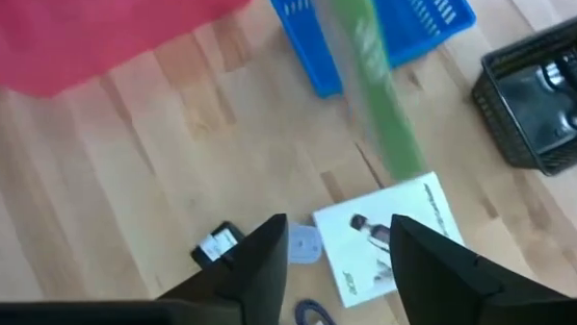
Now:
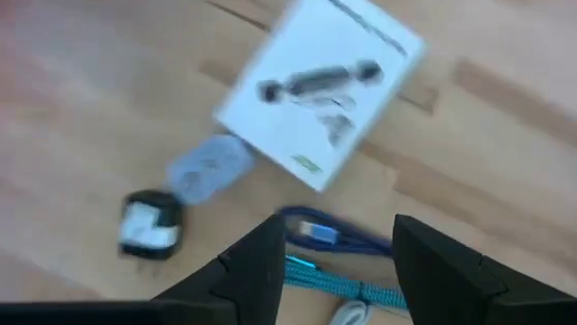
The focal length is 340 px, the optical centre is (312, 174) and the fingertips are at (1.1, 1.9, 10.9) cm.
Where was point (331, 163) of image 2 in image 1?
[365, 293]
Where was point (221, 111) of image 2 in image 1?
[319, 213]
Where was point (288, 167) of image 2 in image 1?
[337, 276]
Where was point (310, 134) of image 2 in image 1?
[364, 266]
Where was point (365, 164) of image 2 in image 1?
[384, 309]
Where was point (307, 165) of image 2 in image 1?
[350, 285]
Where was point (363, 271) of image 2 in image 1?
out of view
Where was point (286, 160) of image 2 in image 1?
[338, 271]
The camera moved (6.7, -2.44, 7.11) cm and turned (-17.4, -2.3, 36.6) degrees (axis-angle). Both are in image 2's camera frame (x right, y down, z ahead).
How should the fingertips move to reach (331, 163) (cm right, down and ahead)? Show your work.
Same point in image 1: (365, 293)
Lens distortion: small
With the camera's turn undone = (365, 293) rotated by (17.4, 2.3, -36.6) degrees = (403, 136)
Shift in x = 403 - 331 = 72 px
Pixels from centre = 403 - 312 = 91 px
Depth = (focal length · move right - pixels from centre · move ahead) / shift = (340 · 6.7 - 91 · 7.11) / 72 = (2278 - 647.01) / 72 = 1630.99 / 72 = 22.7 cm
Right of the camera = (x - centre x) · depth / focal length = (331 - 312) · 22.7 / 340 = 1.3 cm
Down from the camera = (y - centre y) · depth / focal length = (163 - 174) · 22.7 / 340 = -0.7 cm
From the fingertips = (right, down, depth) - fingertips = (1.3, -0.7, 22.7) - (1.1, 1.9, 10.9) = (0.2, -2.6, 11.8) cm
Between the fingers? no
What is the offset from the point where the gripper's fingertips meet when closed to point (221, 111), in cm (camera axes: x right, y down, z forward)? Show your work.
Same point in image 1: (319, 213)
Lens distortion: small
With the camera's turn undone = (319, 213) rotated by (17.4, 2.3, -36.6) degrees = (322, 99)
Shift in x = 322 - 221 = 101 px
Pixels from centre = 322 - 312 = 10 px
Depth = (focal length · move right - pixels from centre · move ahead) / shift = (340 · 6.7 - 10 · 7.11) / 101 = (2278 - 71.1) / 101 = 2206.9 / 101 = 21.9 cm
Right of the camera = (x - centre x) · depth / focal length = (221 - 312) · 21.9 / 340 = -5.9 cm
Down from the camera = (y - centre y) · depth / focal length = (111 - 174) · 21.9 / 340 = -4.1 cm
From the fingertips = (right, down, depth) - fingertips = (-5.9, -4.1, 21.9) - (1.1, 1.9, 10.9) = (-7.0, -6.0, 11.0) cm
Between the fingers? no
